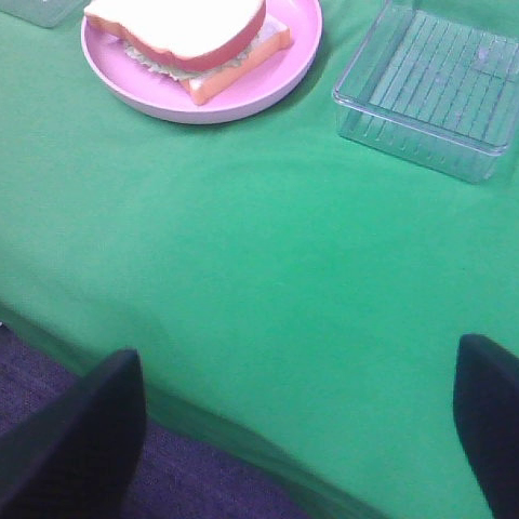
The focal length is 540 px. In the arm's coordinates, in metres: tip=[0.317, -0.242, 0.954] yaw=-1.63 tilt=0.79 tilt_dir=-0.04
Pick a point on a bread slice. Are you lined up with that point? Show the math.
Bread slice: at (274, 38)
Where the gripper would land if it went straight down: (285, 447)
Offset right in the image ~ -0.010 m
Offset up in the image ~ 0.333 m
Image right, in the arm's axes = (cos(yaw), sin(yaw)) = (cos(-1.63), sin(-1.63)) = (-0.059, -0.998)
Image up, in the arm's axes = (-sin(yaw), cos(yaw)) = (0.998, -0.059)
Move = offset right * image right + offset up * image up = -0.010 * (-0.059, -0.998) + 0.333 * (0.998, -0.059) = (0.333, -0.010) m
Target = tip + move = (0.317, -0.242) + (0.333, -0.010) = (0.650, -0.252) m
Distance to move = sqrt(0.333**2 + (-0.010)**2) = 0.333 m
Lined up (within 0.02 m)? 0.333 >= 0.02, so no
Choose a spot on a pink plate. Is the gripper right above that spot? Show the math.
Pink plate: at (151, 92)
Where the gripper would land if it went straight down: (285, 447)
Offset right in the image ~ -0.111 m
Offset up in the image ~ 0.278 m
Image right, in the arm's axes = (cos(yaw), sin(yaw)) = (cos(-1.63), sin(-1.63)) = (-0.059, -0.998)
Image up, in the arm's axes = (-sin(yaw), cos(yaw)) = (0.998, -0.059)
Move = offset right * image right + offset up * image up = -0.111 * (-0.059, -0.998) + 0.278 * (0.998, -0.059) = (0.284, 0.094) m
Target = tip + move = (0.317, -0.242) + (0.284, 0.094) = (0.601, -0.148) m
Distance to move = sqrt(0.284**2 + 0.094**2) = 0.299 m
Lined up (within 0.02 m)? 0.299 >= 0.02, so no
